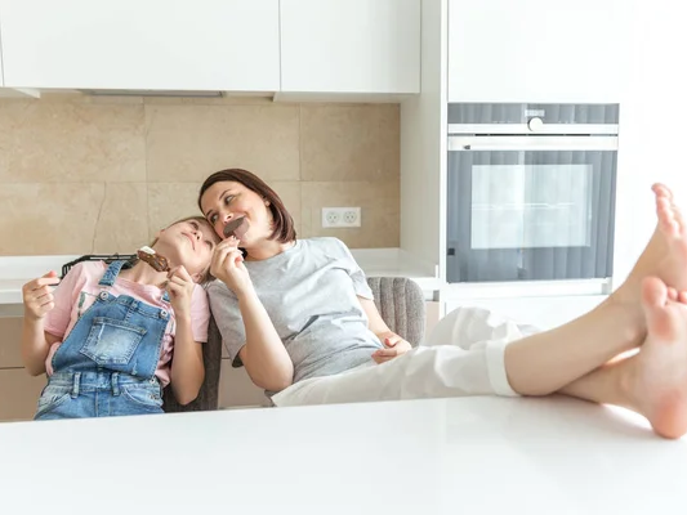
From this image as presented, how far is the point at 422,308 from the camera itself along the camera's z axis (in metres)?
1.94

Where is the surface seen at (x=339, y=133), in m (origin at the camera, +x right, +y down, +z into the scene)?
(-0.01, -0.48, 2.76)

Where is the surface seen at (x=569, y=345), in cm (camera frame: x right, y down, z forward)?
(30, 12, 96)

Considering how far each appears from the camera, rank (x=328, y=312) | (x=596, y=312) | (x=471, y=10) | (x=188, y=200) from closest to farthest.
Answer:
1. (x=596, y=312)
2. (x=328, y=312)
3. (x=471, y=10)
4. (x=188, y=200)

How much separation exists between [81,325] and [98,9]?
3.70 ft

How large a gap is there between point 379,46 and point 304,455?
6.05 ft

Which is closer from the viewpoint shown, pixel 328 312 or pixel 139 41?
pixel 328 312

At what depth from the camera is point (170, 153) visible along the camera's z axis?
2.67 metres

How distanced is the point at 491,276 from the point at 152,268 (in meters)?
1.15

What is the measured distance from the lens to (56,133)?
2616 mm

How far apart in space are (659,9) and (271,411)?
88.2 inches

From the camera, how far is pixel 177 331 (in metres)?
1.61

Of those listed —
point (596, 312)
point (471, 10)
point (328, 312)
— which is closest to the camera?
point (596, 312)

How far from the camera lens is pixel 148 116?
265 cm

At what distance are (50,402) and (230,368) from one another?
1040mm

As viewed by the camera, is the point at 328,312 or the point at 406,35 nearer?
the point at 328,312

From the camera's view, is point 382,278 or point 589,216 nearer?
point 382,278

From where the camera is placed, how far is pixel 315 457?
788 mm

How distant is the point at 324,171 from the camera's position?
2771mm

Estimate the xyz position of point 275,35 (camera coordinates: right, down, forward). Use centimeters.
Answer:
(-22, -72, 233)

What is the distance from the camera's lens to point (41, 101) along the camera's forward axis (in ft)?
8.52

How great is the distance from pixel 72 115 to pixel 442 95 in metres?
1.34

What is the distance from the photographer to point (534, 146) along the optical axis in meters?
2.35
